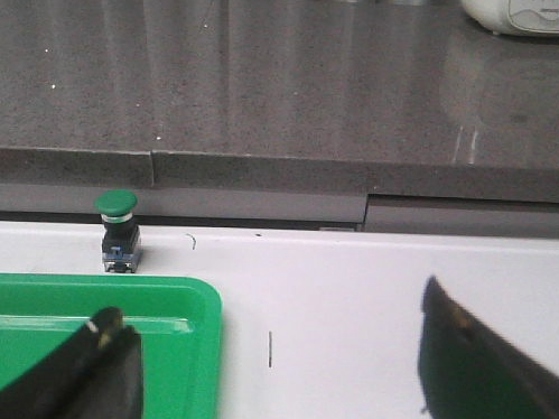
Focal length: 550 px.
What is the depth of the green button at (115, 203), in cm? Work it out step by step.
Real size ≈ 3.7 cm
Edges: (94, 203), (136, 203)
Size in pixels = 136 − 94 = 42 px
Distance from the camera = focal length × real size ÷ size in pixels = 550 × 3.7 ÷ 42 = 48.5 cm
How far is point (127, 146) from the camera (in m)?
0.556
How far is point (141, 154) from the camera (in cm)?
54.7
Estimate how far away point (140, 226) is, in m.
0.599
